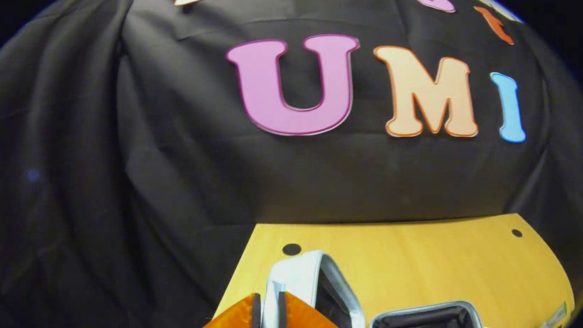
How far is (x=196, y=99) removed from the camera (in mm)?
316

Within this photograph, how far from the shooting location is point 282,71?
29.2 cm

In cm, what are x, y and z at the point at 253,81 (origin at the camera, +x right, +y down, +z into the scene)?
(-5.0, -13.5, 30.0)

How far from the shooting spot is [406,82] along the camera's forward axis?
27.5 cm

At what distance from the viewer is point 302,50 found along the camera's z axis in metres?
0.273

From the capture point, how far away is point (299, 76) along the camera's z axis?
29.3 centimetres

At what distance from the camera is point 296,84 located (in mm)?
299

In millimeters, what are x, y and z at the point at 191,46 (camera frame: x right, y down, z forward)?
(-141, -211, 275)

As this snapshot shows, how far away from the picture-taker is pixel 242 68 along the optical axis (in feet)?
0.955

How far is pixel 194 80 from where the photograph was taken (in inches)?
11.86

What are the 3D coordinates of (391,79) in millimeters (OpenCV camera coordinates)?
(141, -141, 277)

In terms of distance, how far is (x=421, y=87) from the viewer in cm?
27.4
